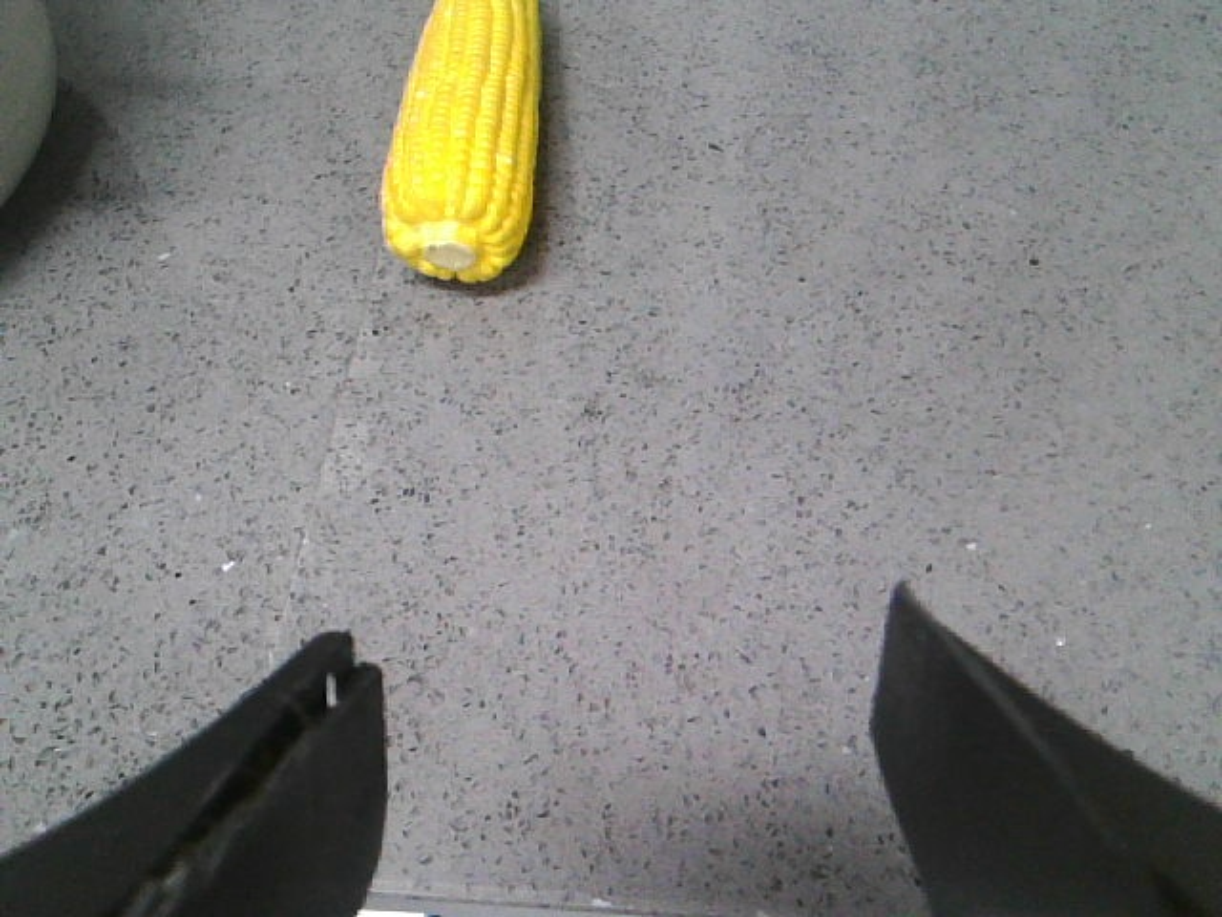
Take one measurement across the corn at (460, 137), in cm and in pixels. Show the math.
Physical size ~ 4.8 cm
Edges: (394, 132), (535, 144)
Size in the image = sqrt((535 - 394)**2 + (144 - 132)**2) = 142 px
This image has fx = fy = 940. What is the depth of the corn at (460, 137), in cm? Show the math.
Depth = focal length * physical size / size in the image = 940 * 4.8 / 142 = 31.8 cm
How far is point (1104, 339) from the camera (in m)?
0.321
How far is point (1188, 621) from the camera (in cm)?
26.7
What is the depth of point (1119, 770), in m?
0.078
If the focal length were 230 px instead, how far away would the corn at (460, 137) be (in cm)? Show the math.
Depth = focal length * physical size / size in the image = 230 * 4.8 / 142 = 7.8 cm
